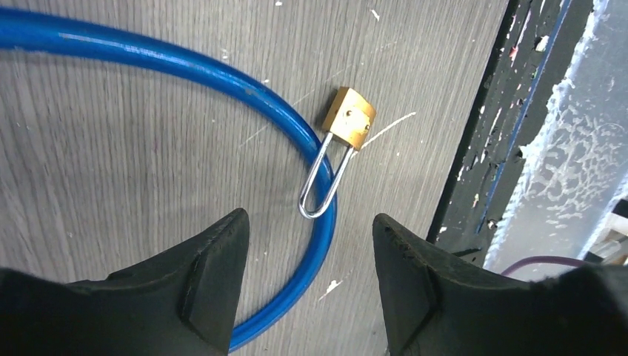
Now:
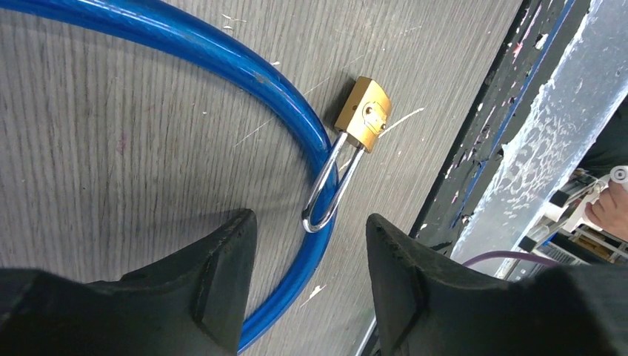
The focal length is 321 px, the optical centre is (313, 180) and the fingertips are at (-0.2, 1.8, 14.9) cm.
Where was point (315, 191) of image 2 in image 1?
[308, 183]
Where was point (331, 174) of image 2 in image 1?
[322, 169]
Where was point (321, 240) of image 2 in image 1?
[326, 232]
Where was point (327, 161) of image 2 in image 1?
[317, 157]
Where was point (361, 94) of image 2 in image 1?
[340, 100]
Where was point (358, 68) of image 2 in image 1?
[341, 81]
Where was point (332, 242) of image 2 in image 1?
[342, 237]
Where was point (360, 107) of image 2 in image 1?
[340, 111]
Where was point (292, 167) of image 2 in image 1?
[292, 165]
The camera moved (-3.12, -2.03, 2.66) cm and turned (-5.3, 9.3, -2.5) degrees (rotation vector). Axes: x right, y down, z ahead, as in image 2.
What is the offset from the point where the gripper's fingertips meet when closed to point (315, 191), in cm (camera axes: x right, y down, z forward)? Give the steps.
Same point in image 1: (308, 183)
Lens distortion: small
With the camera's turn undone = (308, 183) rotated by (5.3, -9.3, 2.5) degrees = (256, 152)
Parallax in x = 256 - 315 = -59 px
Pixels from centre = 256 - 313 = -57 px
Depth = (focal length · move right - pixels from centre · move ahead) / parallax = (321 · (-3.12) - (-57) · 2.66) / (-59) = (-1001.52 - (-151.62)) / (-59) = -849.9 / (-59) = 14.4 cm
Right of the camera = (x - centre x) · depth / focal length = (315 - 313) · 14.4 / 321 = 0.1 cm
Down from the camera = (y - centre y) · depth / focal length = (191 - 180) · 14.4 / 321 = 0.5 cm
From the fingertips = (right, down, depth) - fingertips = (0.1, 0.5, 14.4) - (-0.2, 1.8, 14.9) = (0.3, -1.3, -0.5) cm
Between the fingers? maybe
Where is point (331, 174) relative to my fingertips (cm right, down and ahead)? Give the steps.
Same point in image 1: (322, 169)
Lens distortion: small
With the camera's turn undone = (322, 169) rotated by (5.3, -9.3, 2.5) degrees = (271, 138)
Parallax in x = 271 - 331 = -60 px
Pixels from centre = 271 - 313 = -42 px
Depth = (focal length · move right - pixels from centre · move ahead) / parallax = (321 · (-3.12) - (-42) · 2.66) / (-60) = (-1001.52 - (-111.72)) / (-60) = -889.8 / (-60) = 14.8 cm
Right of the camera = (x - centre x) · depth / focal length = (331 - 313) · 14.8 / 321 = 0.8 cm
Down from the camera = (y - centre y) · depth / focal length = (174 - 180) · 14.8 / 321 = -0.3 cm
From the fingertips = (right, down, depth) - fingertips = (0.8, -0.3, 14.8) - (-0.2, 1.8, 14.9) = (1.0, -2.1, -0.1) cm
Between the fingers? maybe
